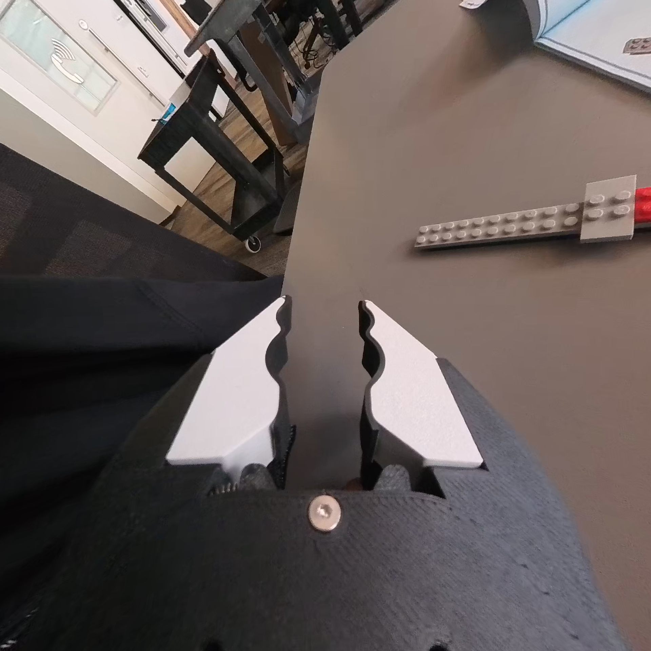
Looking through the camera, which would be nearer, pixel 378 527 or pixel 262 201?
pixel 378 527

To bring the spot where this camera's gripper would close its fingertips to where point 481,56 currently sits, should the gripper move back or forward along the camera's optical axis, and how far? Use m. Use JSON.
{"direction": "forward", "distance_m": 0.076}

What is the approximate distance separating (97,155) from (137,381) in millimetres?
4156

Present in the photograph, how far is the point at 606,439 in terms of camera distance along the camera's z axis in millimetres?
101

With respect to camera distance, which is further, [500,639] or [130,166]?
[130,166]

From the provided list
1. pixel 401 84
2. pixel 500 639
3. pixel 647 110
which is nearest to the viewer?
pixel 500 639

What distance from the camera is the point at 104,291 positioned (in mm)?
193

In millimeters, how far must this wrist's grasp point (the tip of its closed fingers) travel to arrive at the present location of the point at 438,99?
227

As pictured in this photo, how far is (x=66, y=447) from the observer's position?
0.17 m

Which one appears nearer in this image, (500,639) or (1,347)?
(500,639)

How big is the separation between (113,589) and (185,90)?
234.4 cm

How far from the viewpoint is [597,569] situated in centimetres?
9.0

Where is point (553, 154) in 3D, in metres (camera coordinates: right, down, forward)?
(0.132, -0.099, 0.158)

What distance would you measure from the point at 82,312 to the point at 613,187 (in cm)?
30.6

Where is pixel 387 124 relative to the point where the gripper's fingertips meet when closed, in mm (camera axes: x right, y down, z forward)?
(63, -184, 117)

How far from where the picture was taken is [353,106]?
32.5cm

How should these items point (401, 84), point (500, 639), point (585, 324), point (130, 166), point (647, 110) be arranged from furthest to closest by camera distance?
point (130, 166) > point (401, 84) > point (647, 110) > point (585, 324) > point (500, 639)

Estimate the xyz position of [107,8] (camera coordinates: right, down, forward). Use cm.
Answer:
(-282.5, -411.5, 354.7)

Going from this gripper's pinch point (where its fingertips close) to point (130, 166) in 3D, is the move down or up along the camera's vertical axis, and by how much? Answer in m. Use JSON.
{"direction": "up", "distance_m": 1.904}

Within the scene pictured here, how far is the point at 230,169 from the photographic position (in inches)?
85.70

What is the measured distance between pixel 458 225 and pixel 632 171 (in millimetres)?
76

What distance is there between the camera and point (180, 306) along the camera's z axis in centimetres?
22.1

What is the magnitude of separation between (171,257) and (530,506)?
1.455 feet

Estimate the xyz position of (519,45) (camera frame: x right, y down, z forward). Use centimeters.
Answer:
(14.9, -21.4, 20.9)

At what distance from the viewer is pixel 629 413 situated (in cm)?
10.0

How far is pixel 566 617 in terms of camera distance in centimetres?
4.1

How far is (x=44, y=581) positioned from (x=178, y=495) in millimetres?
195
